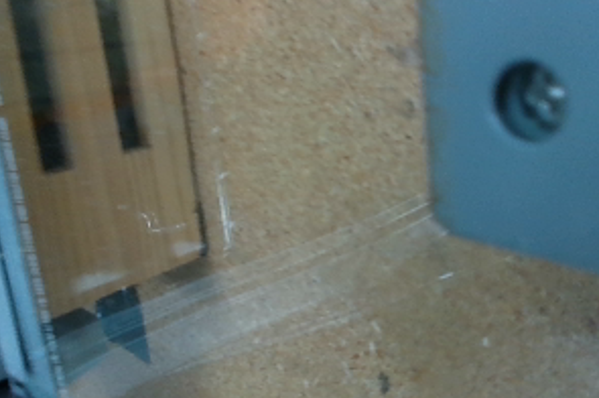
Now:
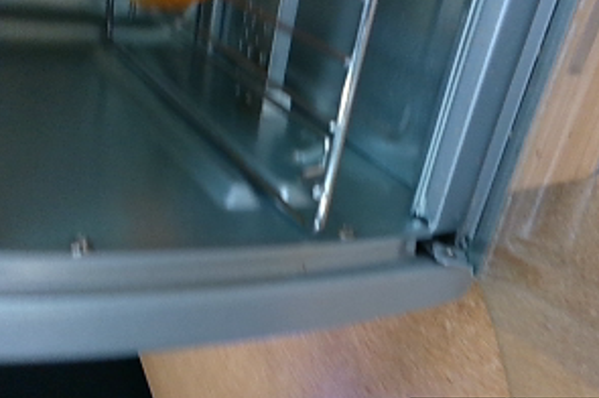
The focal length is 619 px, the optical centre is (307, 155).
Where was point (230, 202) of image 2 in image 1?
out of view
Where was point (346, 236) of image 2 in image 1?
out of view
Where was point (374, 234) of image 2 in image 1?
out of view
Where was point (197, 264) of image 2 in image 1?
out of view
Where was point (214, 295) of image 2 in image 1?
out of view
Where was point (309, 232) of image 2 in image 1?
out of view
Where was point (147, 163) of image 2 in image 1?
out of view
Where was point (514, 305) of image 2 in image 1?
out of view
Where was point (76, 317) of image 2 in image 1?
out of view
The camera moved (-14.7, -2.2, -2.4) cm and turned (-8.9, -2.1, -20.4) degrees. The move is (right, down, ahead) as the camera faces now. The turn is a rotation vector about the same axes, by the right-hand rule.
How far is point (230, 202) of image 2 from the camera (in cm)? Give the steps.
Same point in image 1: out of view, so can't triangulate
Estimated depth ~ 20.1 cm
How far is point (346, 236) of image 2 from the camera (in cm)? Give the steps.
Same point in image 1: out of view, so can't triangulate
Estimated depth ~ 19.5 cm
